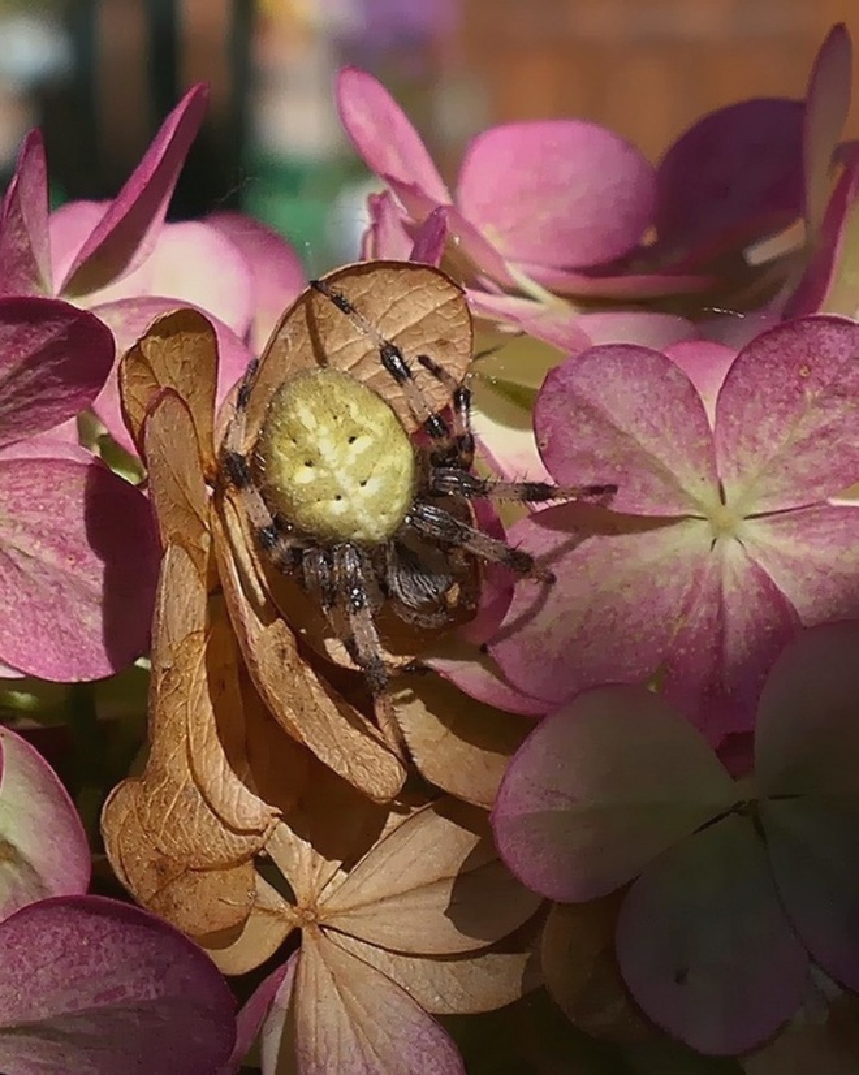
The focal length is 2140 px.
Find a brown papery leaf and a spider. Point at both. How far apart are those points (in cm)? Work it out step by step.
Brown papery leaf: at (298, 678), depth ≈ 13.0 cm
Spider: at (374, 495), depth ≈ 13.9 cm
Offset across the image ≈ 1.2 cm
Depth offset = 13.9 - 13.0 = 0.9 cm
Distance = √(offset across the image² + depth offset²) = √(1.2² + 0.9²) = 1.5 cm
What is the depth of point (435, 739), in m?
0.135
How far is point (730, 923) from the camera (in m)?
0.130
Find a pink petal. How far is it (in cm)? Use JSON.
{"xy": [604, 793], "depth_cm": 13.0}
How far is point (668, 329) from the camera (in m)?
0.158
